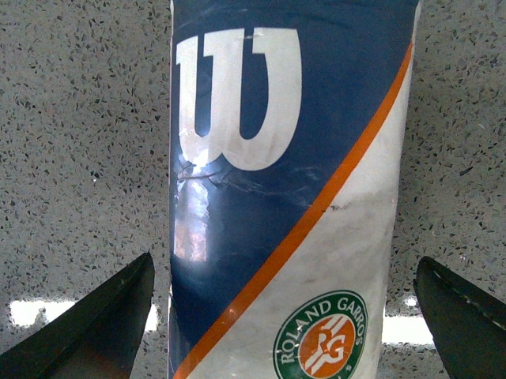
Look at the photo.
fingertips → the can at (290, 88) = 5.6 centimetres
